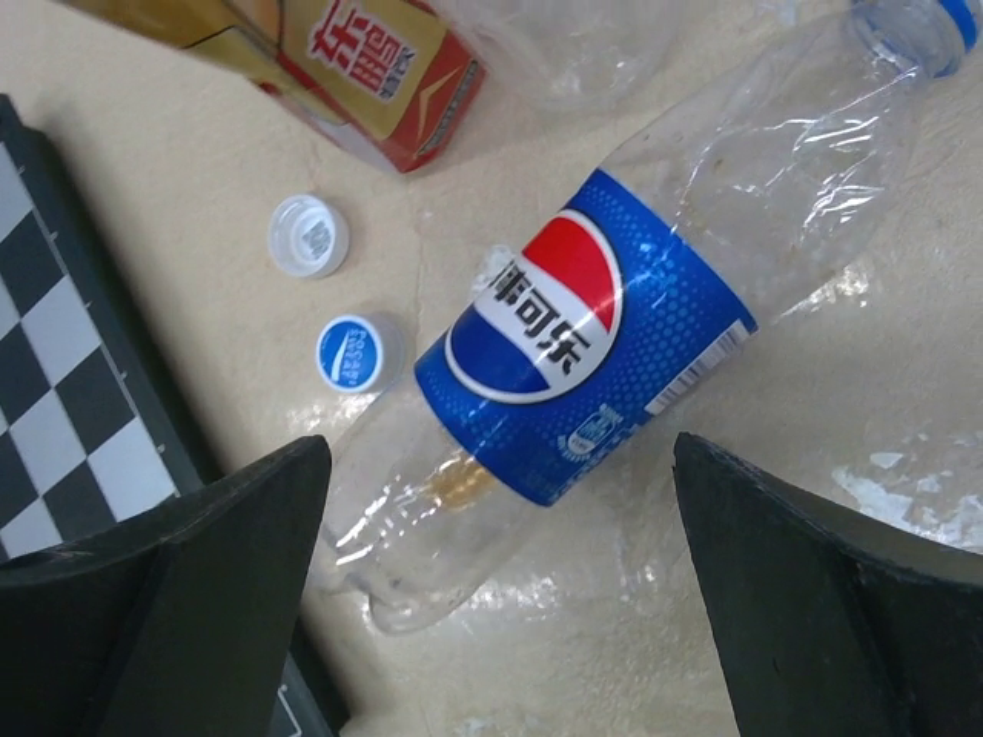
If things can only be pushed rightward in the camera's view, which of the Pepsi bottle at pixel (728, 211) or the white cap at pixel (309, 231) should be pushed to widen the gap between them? the Pepsi bottle
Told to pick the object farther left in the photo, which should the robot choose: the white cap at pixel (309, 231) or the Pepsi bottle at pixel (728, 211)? the white cap
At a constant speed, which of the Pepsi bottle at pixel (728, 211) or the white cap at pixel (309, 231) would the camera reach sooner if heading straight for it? the Pepsi bottle
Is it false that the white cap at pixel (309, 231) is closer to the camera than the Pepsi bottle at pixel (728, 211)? yes
